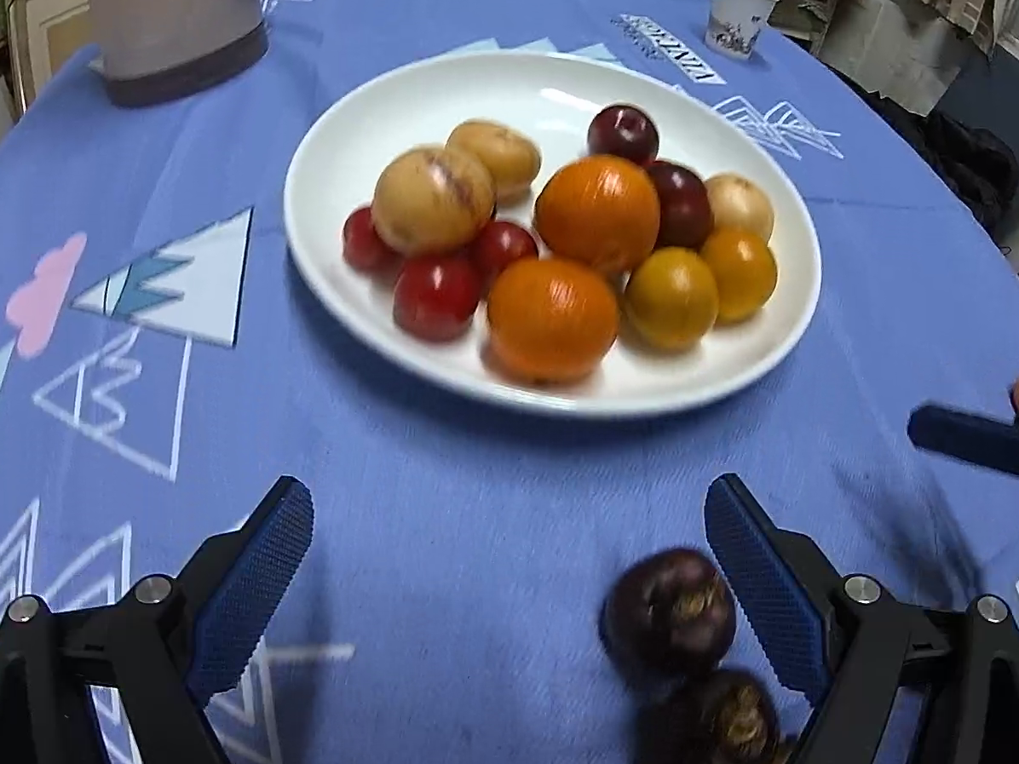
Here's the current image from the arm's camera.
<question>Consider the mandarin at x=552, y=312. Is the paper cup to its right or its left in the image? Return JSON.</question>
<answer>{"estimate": "right"}</answer>
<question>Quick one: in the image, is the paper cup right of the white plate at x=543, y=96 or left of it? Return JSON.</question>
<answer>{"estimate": "right"}</answer>
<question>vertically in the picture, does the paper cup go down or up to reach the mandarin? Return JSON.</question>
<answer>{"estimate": "down"}</answer>
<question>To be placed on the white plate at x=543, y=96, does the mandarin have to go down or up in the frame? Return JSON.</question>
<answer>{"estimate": "up"}</answer>
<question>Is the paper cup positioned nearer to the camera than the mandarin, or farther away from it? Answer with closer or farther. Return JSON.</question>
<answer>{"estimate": "farther"}</answer>
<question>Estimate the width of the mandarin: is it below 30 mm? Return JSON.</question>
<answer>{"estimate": false}</answer>
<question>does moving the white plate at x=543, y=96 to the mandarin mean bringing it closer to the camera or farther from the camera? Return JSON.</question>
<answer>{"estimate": "closer"}</answer>
